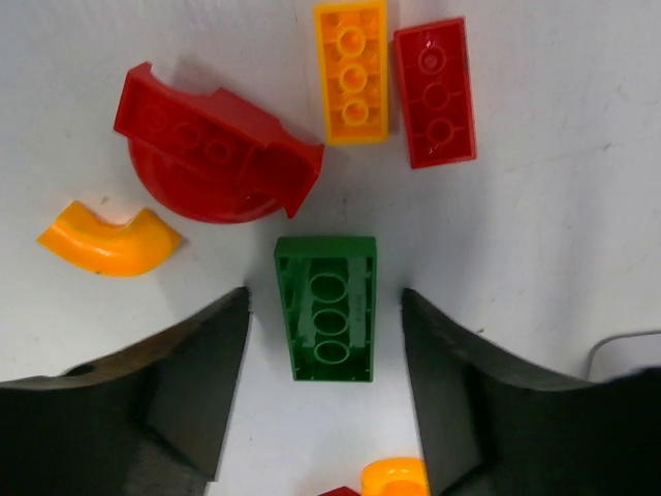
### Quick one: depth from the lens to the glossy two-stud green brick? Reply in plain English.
About 12.9 centimetres from the camera.

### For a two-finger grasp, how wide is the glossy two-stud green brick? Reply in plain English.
It's about 3.1 centimetres across.

